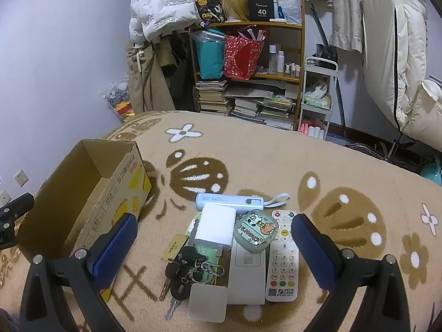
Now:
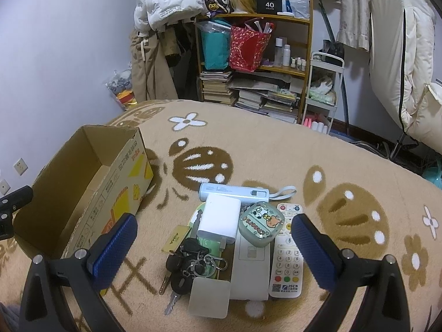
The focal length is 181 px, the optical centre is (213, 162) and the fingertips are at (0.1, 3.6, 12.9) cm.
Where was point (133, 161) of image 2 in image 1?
[131, 174]
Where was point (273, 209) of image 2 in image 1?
[267, 216]
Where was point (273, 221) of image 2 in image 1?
[267, 228]
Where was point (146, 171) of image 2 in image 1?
[144, 183]
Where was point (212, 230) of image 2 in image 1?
[209, 238]
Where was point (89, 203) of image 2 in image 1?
[90, 214]
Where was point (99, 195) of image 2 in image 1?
[100, 207]
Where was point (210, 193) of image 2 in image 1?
[206, 202]
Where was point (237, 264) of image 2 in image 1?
[234, 271]
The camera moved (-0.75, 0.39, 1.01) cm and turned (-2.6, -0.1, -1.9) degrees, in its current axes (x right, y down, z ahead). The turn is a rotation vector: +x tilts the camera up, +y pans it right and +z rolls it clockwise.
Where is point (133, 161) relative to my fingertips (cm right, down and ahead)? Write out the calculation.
Same point in image 1: (131, 174)
Lens distortion: small
With the camera's turn undone = (131, 174) rotated by (2.6, 0.1, 1.9) degrees = (131, 163)
Shift in x = 131 - 133 = -2 px, too small to triangulate
Estimated depth: about 25.7 cm
Right of the camera: about -12.2 cm
Down from the camera: about -0.1 cm
Offset = (right, down, depth) - fingertips = (-12.2, -0.1, 25.7) - (0.1, 3.6, 12.9) = (-12.3, -3.7, 12.8) cm
Between the fingers? no
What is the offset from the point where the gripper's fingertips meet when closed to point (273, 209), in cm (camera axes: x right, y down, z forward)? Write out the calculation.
Same point in image 1: (267, 216)
Lens distortion: small
With the camera's turn undone = (267, 216) rotated by (2.6, 0.1, 1.9) degrees = (265, 209)
Shift in x = 265 - 273 = -8 px, too small to triangulate
Estimated depth: about 23.2 cm
Right of the camera: about 8.1 cm
Down from the camera: about 6.3 cm
Offset = (right, down, depth) - fingertips = (8.1, 6.3, 23.2) - (0.1, 3.6, 12.9) = (8.0, 2.7, 10.3) cm
Between the fingers? no
